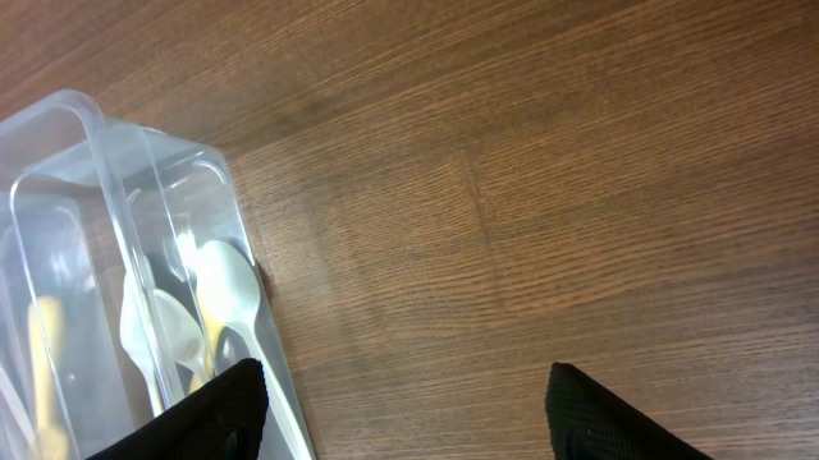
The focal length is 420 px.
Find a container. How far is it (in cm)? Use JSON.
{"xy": [81, 217], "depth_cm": 33.3}
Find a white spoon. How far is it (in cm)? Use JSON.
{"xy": [183, 331], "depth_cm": 28.7}
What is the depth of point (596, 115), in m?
0.215
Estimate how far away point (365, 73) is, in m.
0.253
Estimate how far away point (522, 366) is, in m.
0.234
